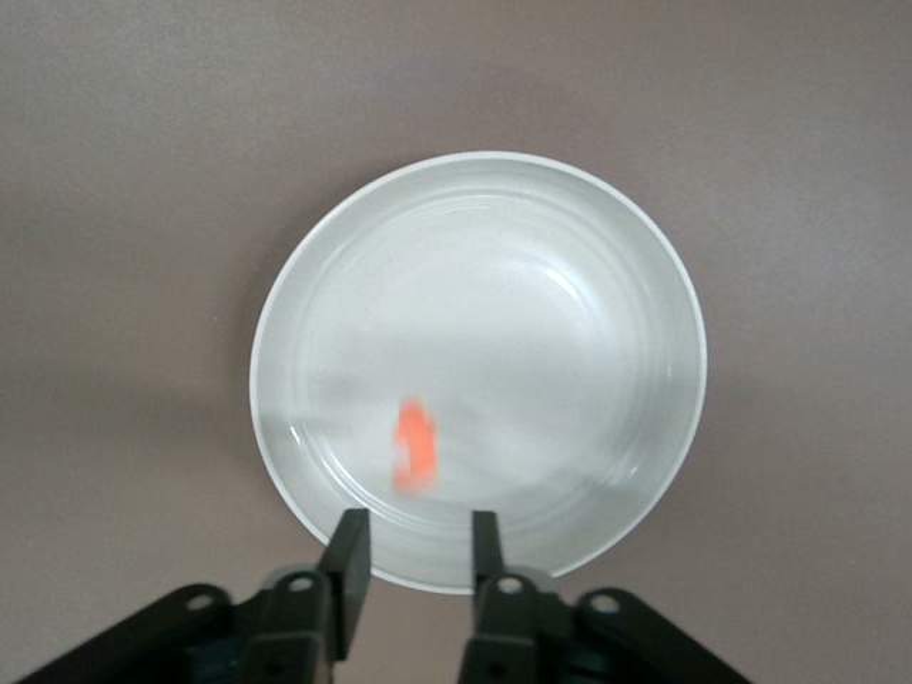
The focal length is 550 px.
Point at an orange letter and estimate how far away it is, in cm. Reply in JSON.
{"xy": [415, 446], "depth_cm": 26.0}
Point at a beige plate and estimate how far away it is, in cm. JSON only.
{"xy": [570, 315], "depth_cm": 25.5}
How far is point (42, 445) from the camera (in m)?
0.245
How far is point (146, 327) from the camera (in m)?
0.239
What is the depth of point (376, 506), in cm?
26.2
